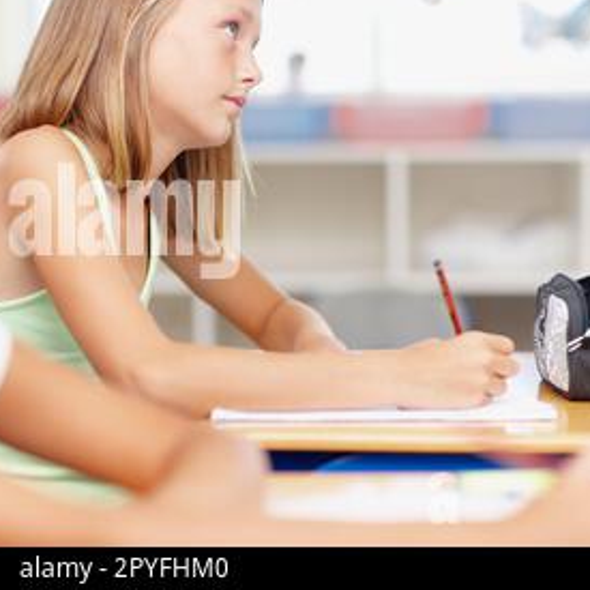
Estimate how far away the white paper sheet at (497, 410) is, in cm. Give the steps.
Edge pixels: (209, 415), (546, 402)
True span: about 26.9 cm
Span in the image = sqrt((546 - 209)^2 + (415 - 402)^2) = 337 px
Focal length: about 2810 px
Distance from the camera = focal length * true span / span in the image = 2810 * 26.9 / 337 = 224.3 cm
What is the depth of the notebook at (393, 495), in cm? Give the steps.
Edge pixels: (267, 501), (540, 495)
True span: about 18.5 cm
Span in the image = sqrt((540 - 267)^2 + (501 - 495)^2) = 273 px
Distance from the camera = focal length * true span / span in the image = 2810 * 18.5 / 273 = 190.4 cm
